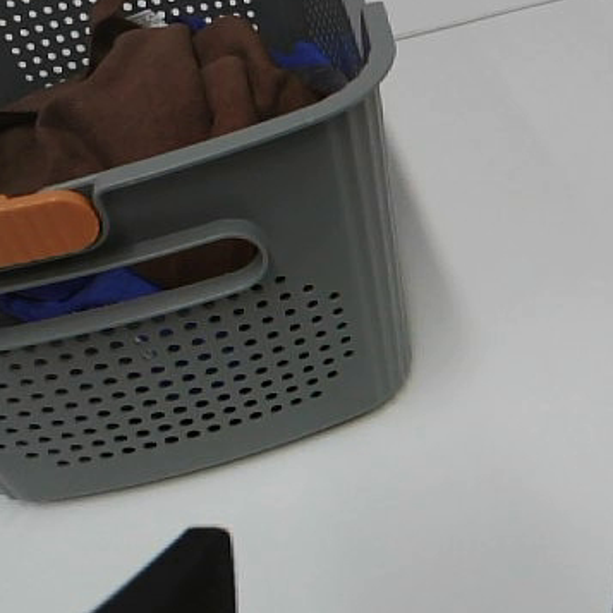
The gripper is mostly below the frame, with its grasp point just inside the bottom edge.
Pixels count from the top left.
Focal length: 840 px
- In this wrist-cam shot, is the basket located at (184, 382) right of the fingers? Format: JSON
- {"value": false}
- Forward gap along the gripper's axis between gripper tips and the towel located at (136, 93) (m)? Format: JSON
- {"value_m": 0.339}
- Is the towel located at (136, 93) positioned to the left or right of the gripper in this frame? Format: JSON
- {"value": "left"}
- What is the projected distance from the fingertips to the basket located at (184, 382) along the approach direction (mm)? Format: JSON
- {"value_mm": 252}
